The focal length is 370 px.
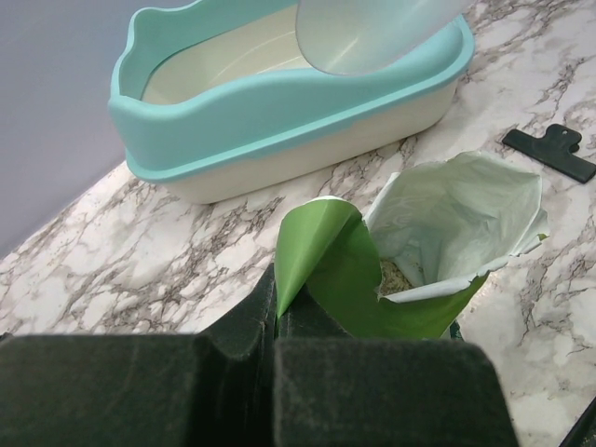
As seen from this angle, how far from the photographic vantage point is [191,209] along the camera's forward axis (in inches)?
21.28

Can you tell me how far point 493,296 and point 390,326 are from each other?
0.24 m

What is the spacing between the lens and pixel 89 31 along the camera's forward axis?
0.54 m

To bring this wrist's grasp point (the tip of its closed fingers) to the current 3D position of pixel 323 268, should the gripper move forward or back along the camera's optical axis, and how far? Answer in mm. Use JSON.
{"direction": "back", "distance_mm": 21}

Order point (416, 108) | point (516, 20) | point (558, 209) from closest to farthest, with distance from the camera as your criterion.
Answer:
point (558, 209), point (416, 108), point (516, 20)

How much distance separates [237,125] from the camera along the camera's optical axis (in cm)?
41.4

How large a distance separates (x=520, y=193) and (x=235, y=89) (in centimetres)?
30.6

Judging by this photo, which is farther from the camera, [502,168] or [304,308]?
[502,168]

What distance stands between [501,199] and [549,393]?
0.22 meters

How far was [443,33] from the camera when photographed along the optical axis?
412 millimetres

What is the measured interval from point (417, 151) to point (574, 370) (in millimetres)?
288

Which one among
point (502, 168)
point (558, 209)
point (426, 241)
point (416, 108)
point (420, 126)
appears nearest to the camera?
point (502, 168)

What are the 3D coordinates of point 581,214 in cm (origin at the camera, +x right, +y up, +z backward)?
(28.6, 1.4, -36.7)

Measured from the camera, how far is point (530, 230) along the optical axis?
6.49 inches

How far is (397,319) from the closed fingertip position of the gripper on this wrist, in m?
0.05

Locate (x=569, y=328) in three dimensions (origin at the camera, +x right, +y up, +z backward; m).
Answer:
(0.237, -0.088, -0.317)

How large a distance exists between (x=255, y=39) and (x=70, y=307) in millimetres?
520

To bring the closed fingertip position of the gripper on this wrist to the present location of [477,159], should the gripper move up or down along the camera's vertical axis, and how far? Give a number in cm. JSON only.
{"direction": "up", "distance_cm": 5.2}

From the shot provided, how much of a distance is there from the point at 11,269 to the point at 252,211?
0.43 m

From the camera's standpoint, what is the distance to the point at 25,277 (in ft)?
1.88

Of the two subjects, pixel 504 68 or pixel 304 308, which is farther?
pixel 504 68

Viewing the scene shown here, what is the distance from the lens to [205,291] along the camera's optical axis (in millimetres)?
454

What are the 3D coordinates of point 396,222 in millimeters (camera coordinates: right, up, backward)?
(53, 3, -200)

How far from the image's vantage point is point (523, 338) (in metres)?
0.32

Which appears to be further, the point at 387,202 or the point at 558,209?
the point at 558,209

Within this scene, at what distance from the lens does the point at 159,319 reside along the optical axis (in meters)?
0.45

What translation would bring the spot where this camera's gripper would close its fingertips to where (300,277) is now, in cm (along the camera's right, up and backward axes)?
(0.6, 0.6, 5.1)
